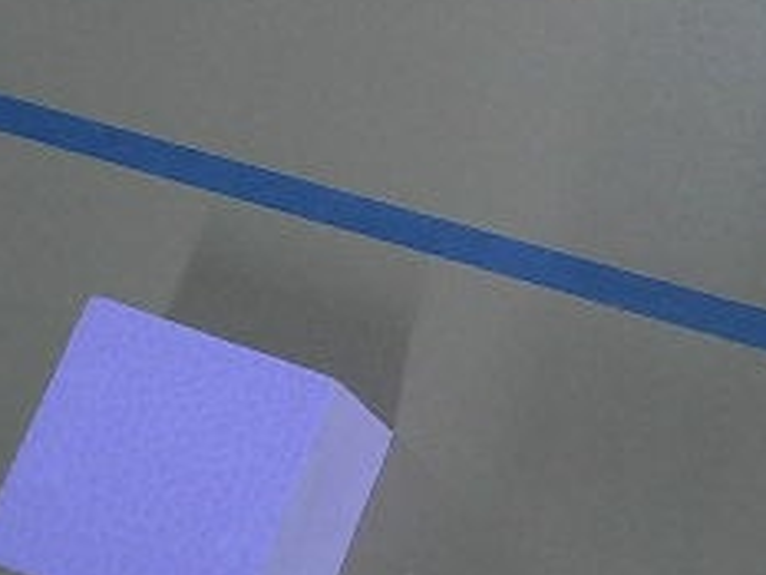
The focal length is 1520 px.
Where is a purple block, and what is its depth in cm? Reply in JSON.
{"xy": [189, 480], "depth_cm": 32.5}
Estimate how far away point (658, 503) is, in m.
0.377
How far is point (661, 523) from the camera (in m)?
0.375
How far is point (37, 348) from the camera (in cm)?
40.1
